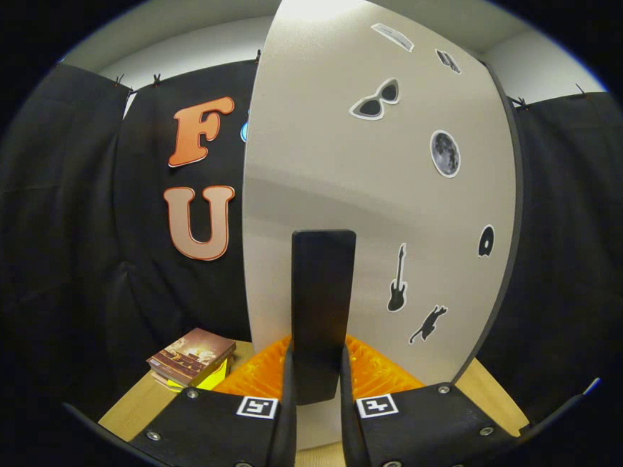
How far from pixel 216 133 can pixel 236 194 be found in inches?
10.89

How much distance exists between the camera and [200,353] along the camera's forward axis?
0.49 meters

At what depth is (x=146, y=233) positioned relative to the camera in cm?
71.7

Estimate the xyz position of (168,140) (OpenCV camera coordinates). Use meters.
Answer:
(-0.540, -0.408, 0.700)

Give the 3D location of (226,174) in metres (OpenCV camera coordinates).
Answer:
(-0.273, -0.219, 0.700)

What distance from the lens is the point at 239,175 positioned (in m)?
0.70

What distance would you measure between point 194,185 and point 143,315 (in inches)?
24.95

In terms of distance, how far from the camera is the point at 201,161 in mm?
701

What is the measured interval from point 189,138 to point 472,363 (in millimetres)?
1309

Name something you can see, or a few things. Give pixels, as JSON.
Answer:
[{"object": "shoe cabinet door", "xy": [376, 210]}, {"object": "moon", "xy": [445, 154]}, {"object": "guitar", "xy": [397, 284]}, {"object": "cat", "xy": [427, 324]}, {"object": "wooden table", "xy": [140, 406]}]

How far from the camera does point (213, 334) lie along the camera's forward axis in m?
0.59

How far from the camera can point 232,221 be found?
0.71 meters

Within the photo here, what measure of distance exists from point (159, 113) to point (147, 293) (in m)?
0.84

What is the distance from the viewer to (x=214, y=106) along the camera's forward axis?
0.70m

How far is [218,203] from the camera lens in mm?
701
